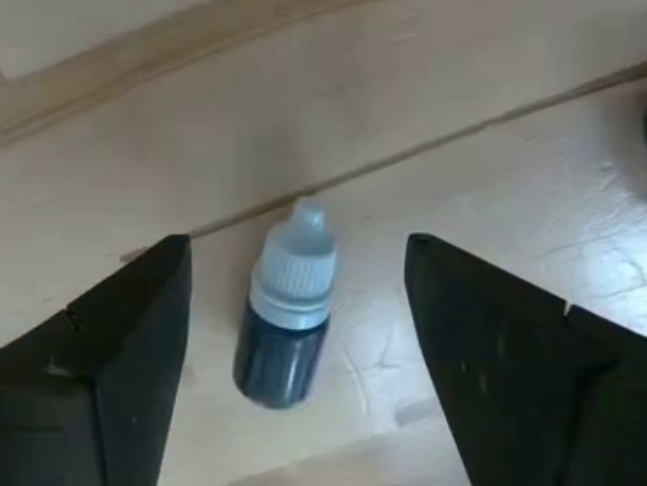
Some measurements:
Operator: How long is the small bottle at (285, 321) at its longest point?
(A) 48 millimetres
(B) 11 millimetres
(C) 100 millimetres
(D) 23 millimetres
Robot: (A) 48 millimetres
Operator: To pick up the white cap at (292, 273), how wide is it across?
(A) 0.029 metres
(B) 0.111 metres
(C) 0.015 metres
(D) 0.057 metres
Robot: (C) 0.015 metres
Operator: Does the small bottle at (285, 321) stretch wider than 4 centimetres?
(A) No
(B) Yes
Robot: (A) No
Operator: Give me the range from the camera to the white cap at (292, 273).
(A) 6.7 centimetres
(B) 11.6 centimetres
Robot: (B) 11.6 centimetres
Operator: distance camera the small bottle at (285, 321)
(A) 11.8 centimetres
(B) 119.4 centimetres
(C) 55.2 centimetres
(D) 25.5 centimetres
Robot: (A) 11.8 centimetres
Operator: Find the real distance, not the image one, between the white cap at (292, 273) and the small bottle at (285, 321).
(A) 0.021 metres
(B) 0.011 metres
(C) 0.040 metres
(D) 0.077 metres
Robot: (B) 0.011 metres
